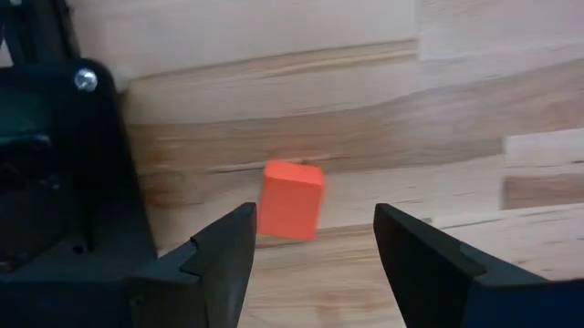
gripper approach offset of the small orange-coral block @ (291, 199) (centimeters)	3.1
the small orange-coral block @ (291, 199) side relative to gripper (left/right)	left
